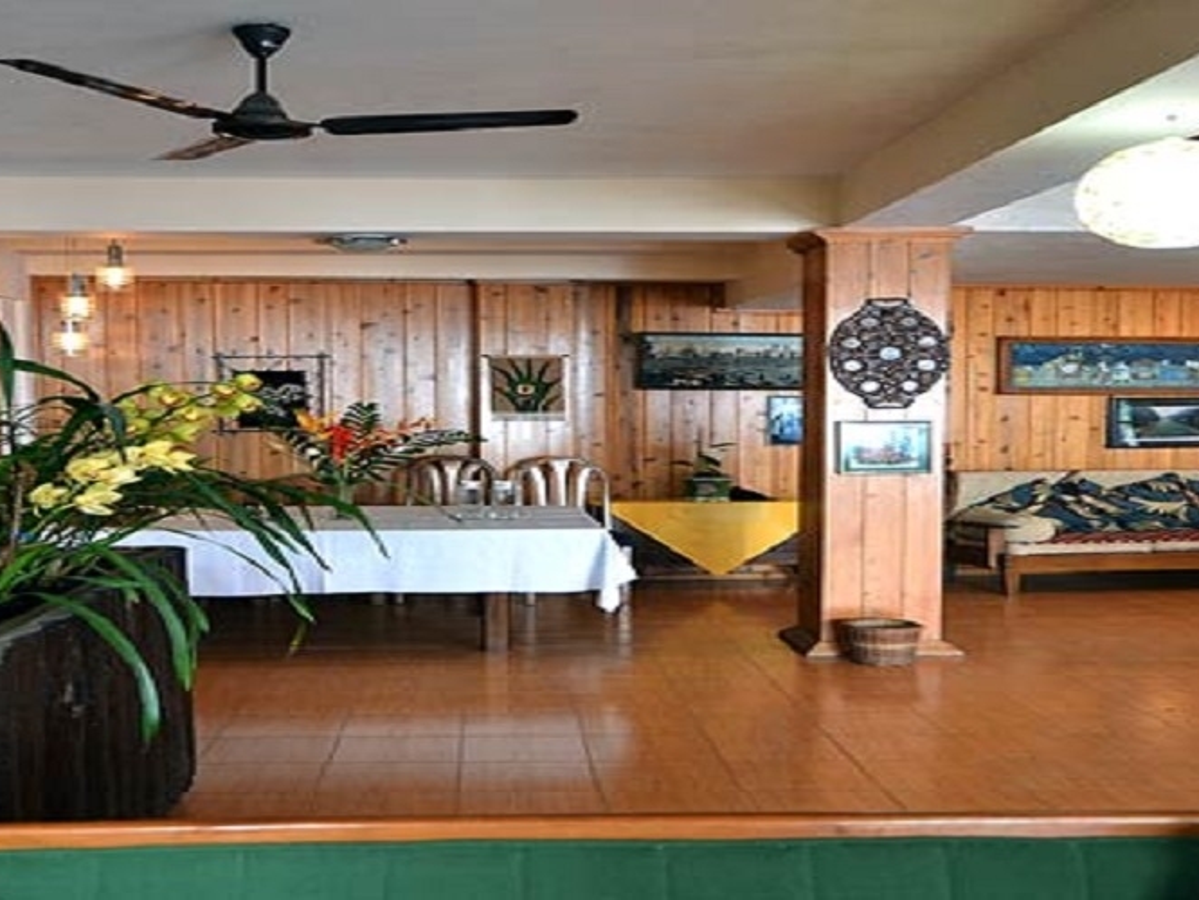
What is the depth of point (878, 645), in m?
5.307
